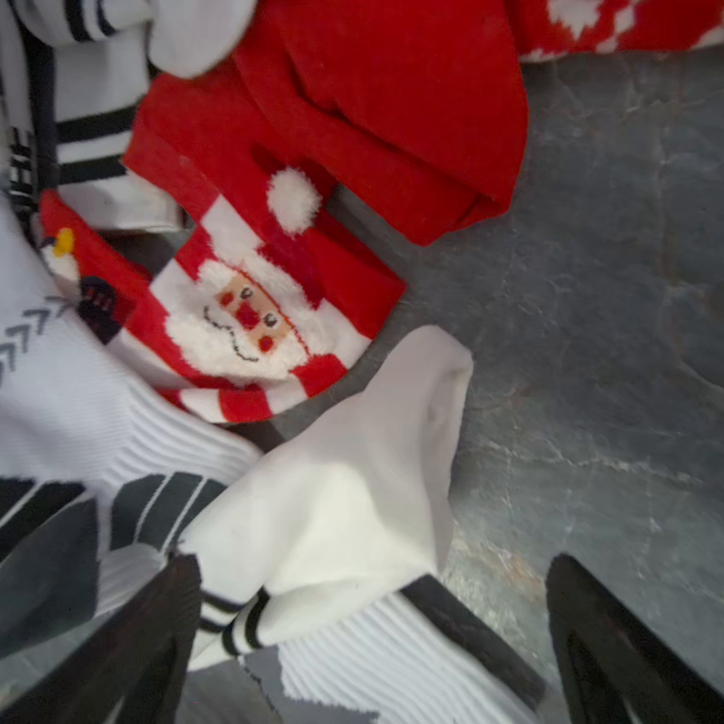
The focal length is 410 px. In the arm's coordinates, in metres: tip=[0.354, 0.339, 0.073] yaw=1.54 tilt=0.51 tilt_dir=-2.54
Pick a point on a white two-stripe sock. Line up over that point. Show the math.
White two-stripe sock: pixel (350, 477)
Where the gripper would land: (397, 532)
Error right in the image ≈ -0.014 m
Error up in the image ≈ 0.015 m
Image right, in the arm's axes = (cos(yaw), sin(yaw)) = (cos(1.54), sin(1.54)) = (0.031, 1.000)
Image up, in the arm's axes = (-sin(yaw), cos(yaw)) = (-1.000, 0.031)
Move = error right * image right + error up * image up = -0.014 * (0.031, 1.000) + 0.015 * (-1.000, 0.031) = (-0.015, -0.014) m
Goal = tip + move = (0.354, 0.339) + (-0.015, -0.014) = (0.339, 0.325) m
Length of the move = sqrt((-0.015)^2 + (-0.014)^2) = 0.021 m
Lined up to begin with (within 0.02 m)? 0.021 >= 0.02, so no
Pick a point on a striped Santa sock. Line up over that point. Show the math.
Striped Santa sock: pixel (250, 320)
Where the gripper would land: (397, 532)
Error right in the image ≈ -0.062 m
Error up in the image ≈ 0.058 m
Image right, in the arm's axes = (cos(yaw), sin(yaw)) = (cos(1.54), sin(1.54)) = (0.031, 1.000)
Image up, in the arm's axes = (-sin(yaw), cos(yaw)) = (-1.000, 0.031)
Move = error right * image right + error up * image up = -0.062 * (0.031, 1.000) + 0.058 * (-1.000, 0.031) = (-0.060, -0.060) m
Goal = tip + move = (0.354, 0.339) + (-0.060, -0.060) = (0.294, 0.279) m
Length of the move = sqrt((-0.060)^2 + (-0.060)^2) = 0.085 m
Lined up to begin with (within 0.02 m)? 0.085 >= 0.02, so no
